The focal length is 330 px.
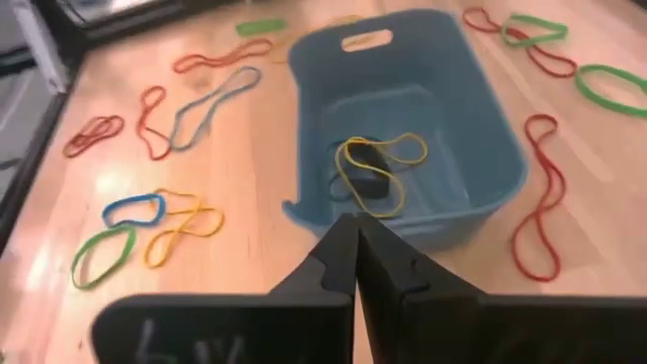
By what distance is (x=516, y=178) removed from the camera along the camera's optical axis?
180mm

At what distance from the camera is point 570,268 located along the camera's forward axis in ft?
0.709

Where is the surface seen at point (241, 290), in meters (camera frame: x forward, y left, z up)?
(0.257, 0.064, -0.085)

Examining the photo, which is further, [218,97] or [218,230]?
[218,97]

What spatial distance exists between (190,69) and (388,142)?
318mm

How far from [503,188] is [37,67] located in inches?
28.67

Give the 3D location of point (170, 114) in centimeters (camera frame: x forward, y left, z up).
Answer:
(41.1, 19.2, 8.5)

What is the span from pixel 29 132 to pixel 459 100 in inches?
21.31

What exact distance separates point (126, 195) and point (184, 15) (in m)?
0.364

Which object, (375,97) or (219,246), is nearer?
(219,246)

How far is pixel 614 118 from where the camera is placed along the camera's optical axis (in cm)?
27.3

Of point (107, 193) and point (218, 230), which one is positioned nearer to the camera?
point (218, 230)

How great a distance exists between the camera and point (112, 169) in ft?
1.229

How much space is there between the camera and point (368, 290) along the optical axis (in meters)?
0.087

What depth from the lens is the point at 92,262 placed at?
11.96 inches

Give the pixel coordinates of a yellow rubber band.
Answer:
(376,165)

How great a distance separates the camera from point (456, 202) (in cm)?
25.3

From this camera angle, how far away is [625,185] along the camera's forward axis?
24.0 cm
